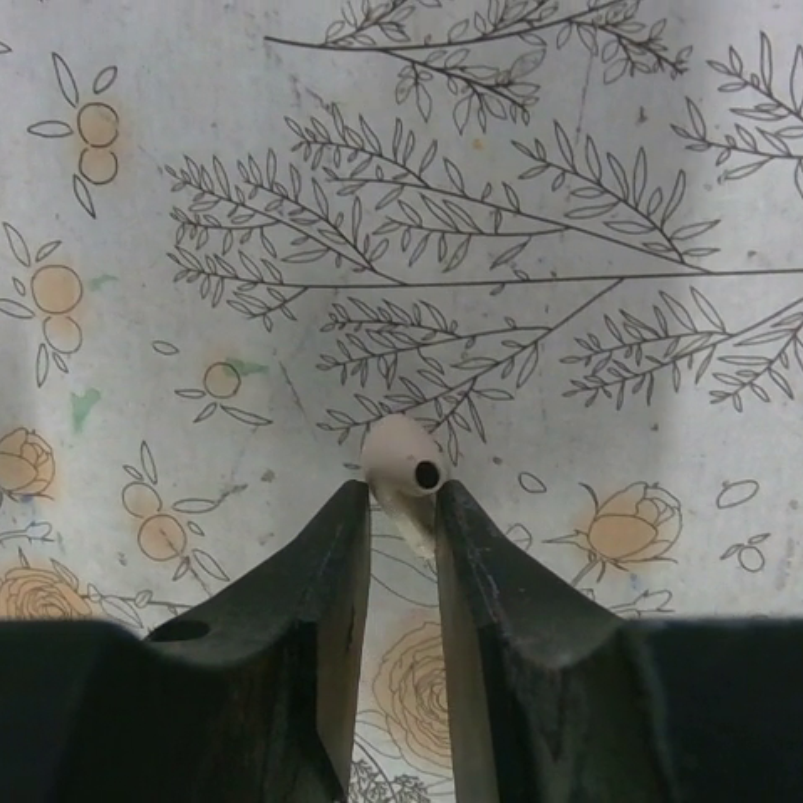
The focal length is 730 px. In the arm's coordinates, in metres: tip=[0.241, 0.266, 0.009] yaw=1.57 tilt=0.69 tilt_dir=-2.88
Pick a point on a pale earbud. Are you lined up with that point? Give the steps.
Pale earbud: pixel (401, 458)
Going straight down, the gripper lands at: (401, 498)
Offset right in the picture ≈ 0.000 m
Offset up in the picture ≈ 0.008 m
Picture right, in the arm's axes = (cos(yaw), sin(yaw)) = (cos(1.57), sin(1.57)) = (0.001, 1.000)
Picture up, in the arm's axes = (-sin(yaw), cos(yaw)) = (-1.000, 0.001)
Move = offset right × picture right + offset up × picture up = 0.000 × (0.001, 1.000) + 0.008 × (-1.000, 0.001) = (-0.008, 0.000) m
Goal = tip + move = (0.241, 0.266) + (-0.008, 0.000) = (0.233, 0.266) m
Length of the move = √((-0.008)² + 0.000²) = 0.008 m
Lined up (within 0.02 m)? 0.008 < 0.02, so yes
